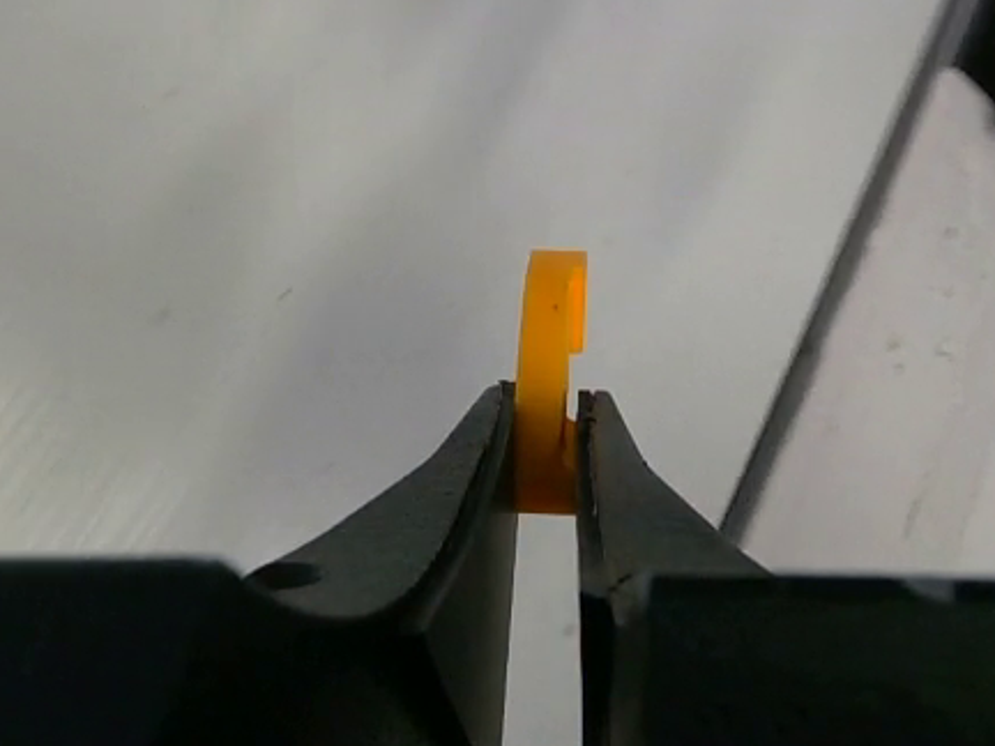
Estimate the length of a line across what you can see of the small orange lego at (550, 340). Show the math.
Real span ≈ 4.2 cm
Edges: (540, 511), (556, 249)
Span in pixels = √((556 − 540)² + (511 − 249)²) = 262 px
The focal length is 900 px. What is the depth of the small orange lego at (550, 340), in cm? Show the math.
Distance from the camera = focal length × real span ÷ span in pixels = 900 × 4.2 ÷ 262 = 14.4 cm
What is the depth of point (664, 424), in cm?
37.9
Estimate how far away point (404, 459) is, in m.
0.329
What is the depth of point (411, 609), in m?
0.066
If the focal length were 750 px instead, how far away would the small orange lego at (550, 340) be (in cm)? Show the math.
Distance from the camera = focal length × real span ÷ span in pixels = 750 × 4.2 ÷ 262 = 12.0 cm
